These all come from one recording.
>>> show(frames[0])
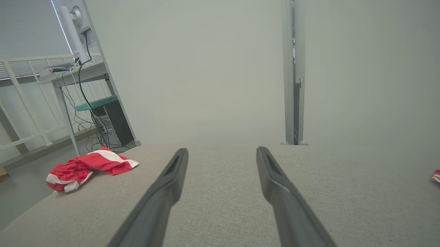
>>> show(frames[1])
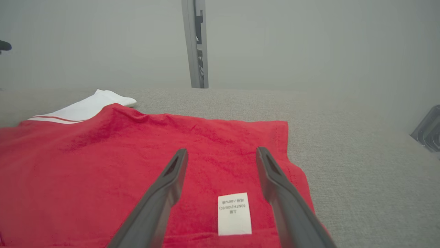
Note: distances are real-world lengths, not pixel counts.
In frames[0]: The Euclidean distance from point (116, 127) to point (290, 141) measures 1.64 meters.
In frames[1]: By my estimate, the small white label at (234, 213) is 0.14 meters from the camera.
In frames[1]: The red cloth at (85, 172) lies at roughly 0.19 meters from the camera.
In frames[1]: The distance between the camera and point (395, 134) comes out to 0.26 meters.
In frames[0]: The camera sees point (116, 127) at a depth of 1.70 meters.
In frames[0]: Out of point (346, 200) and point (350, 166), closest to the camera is point (346, 200).
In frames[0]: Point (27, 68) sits 1.67 meters from the camera.
